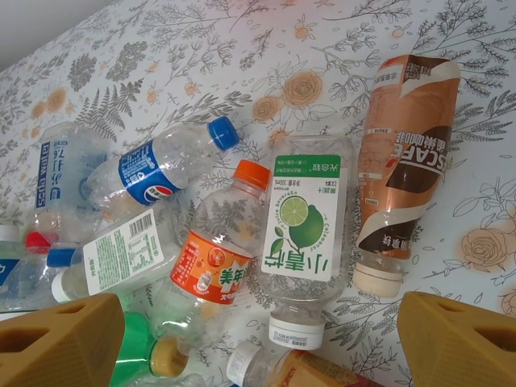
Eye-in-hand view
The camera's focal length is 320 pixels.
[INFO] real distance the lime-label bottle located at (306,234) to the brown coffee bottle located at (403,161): 0.082 meters.
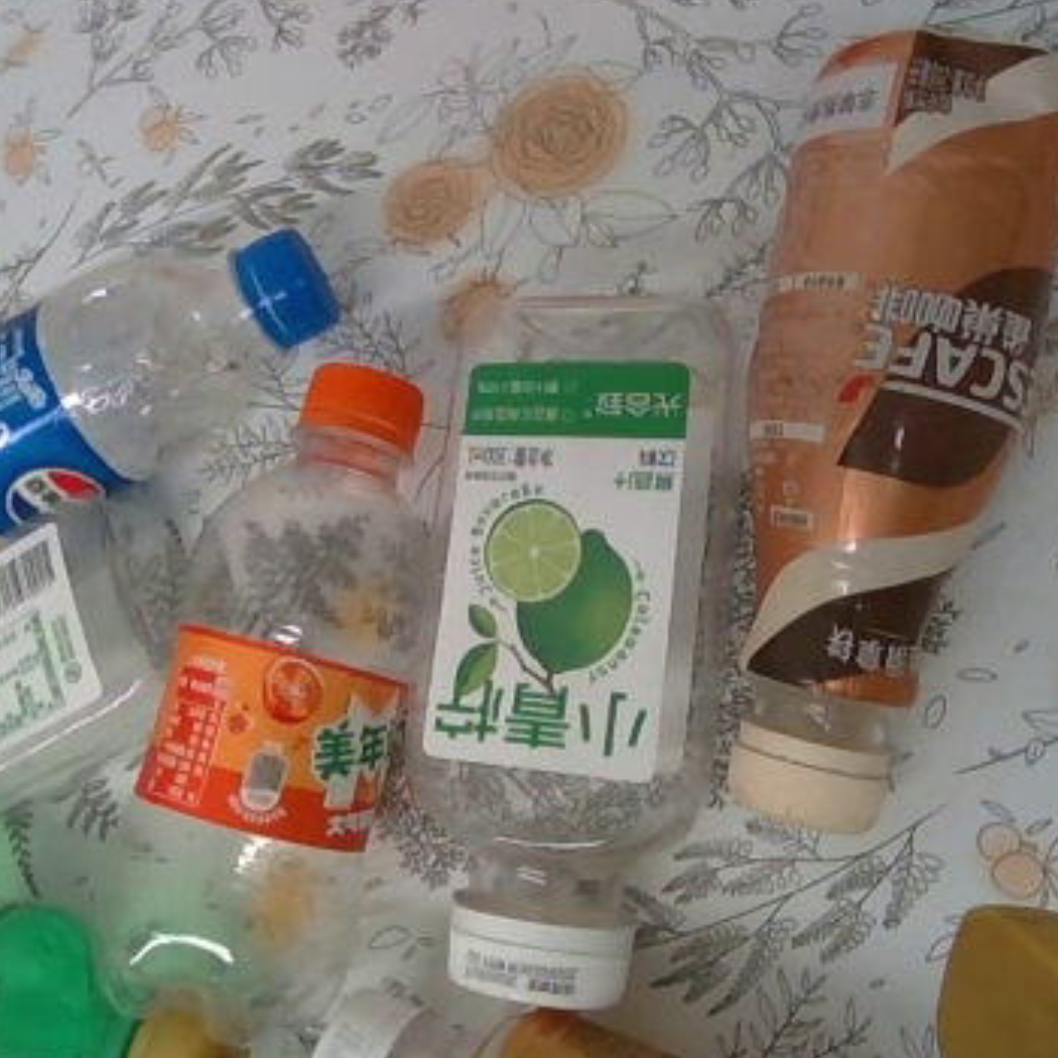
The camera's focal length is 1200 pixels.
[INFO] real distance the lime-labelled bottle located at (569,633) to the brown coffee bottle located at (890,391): 0.082 meters.
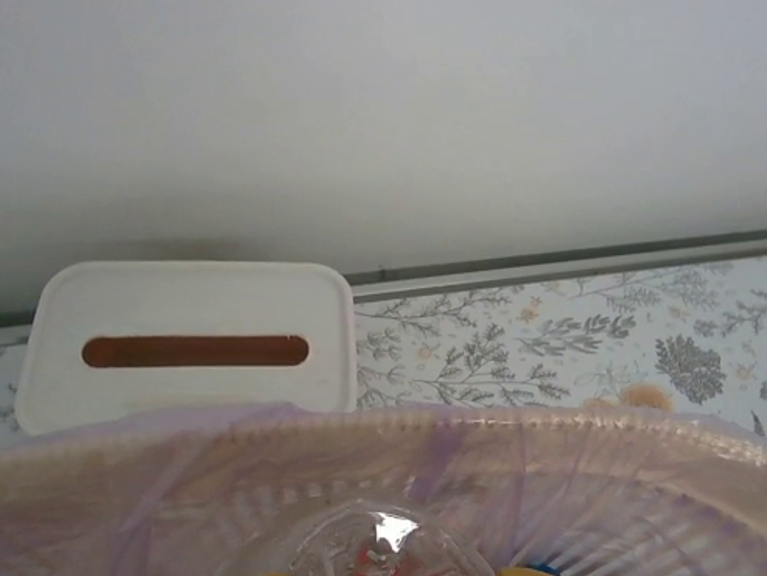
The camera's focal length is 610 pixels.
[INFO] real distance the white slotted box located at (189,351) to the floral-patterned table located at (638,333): 0.360 meters.
